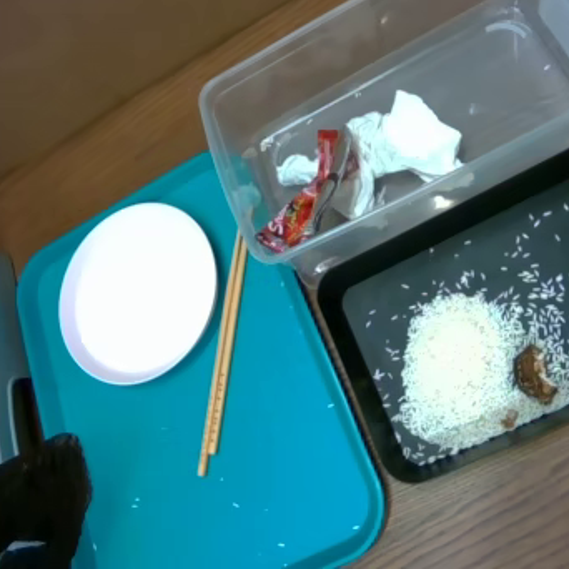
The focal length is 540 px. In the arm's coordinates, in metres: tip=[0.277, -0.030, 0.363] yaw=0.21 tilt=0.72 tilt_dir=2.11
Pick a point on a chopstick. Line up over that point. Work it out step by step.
Chopstick: pixel (232, 305)
Going straight down, the gripper lands at: (467, 418)
Error right in the picture ≈ -0.219 m
Error up in the picture ≈ 0.103 m
Picture right, in the arm's axes = (cos(yaw), sin(yaw)) = (cos(0.21), sin(0.21)) = (0.978, 0.208)
Picture up, in the arm's axes = (-sin(yaw), cos(yaw)) = (-0.208, 0.978)
Move = error right × picture right + error up × picture up = -0.219 × (0.978, 0.208) + 0.103 × (-0.208, 0.978) = (-0.236, 0.055) m
New position = tip + move = (0.277, -0.030) + (-0.236, 0.055) = (0.041, 0.025) m
Length of the move = √((-0.236)² + 0.055²) = 0.242 m
Lined up before the move (within 0.02 m)? 0.242 ≥ 0.02, so no
